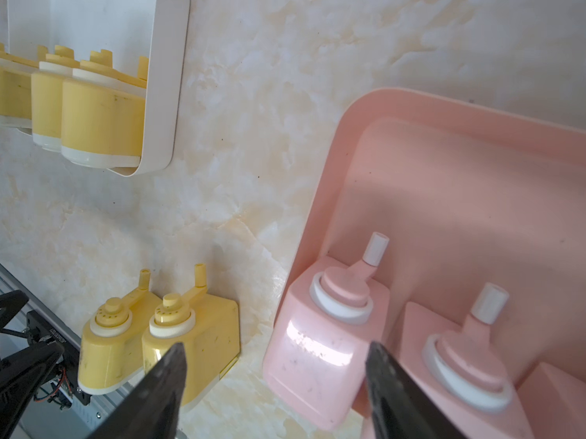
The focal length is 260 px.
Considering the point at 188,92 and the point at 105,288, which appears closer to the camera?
the point at 188,92

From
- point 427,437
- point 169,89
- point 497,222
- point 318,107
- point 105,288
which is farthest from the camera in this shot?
point 105,288

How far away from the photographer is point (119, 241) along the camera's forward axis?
32.5cm

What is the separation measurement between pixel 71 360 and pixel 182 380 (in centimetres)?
48.6

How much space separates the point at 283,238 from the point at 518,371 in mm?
173

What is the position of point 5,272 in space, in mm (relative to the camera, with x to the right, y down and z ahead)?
(-580, 99, 492)

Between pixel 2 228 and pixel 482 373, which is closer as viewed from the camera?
pixel 482 373

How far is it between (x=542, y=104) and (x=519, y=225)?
6.4 cm

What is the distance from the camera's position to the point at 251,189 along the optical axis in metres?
0.236

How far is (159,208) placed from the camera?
0.288 m

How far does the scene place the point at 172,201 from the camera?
0.277 m

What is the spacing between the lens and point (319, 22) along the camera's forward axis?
19.3 cm

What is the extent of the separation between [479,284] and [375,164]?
0.319ft

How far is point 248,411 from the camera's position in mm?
276

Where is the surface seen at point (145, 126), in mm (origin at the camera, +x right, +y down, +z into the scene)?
(-131, -76, 221)

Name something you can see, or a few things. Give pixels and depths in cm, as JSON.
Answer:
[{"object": "pink tray", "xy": [478, 170], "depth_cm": 16.7}]

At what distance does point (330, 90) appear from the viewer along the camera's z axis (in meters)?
0.197

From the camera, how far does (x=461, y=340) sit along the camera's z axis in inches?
5.38
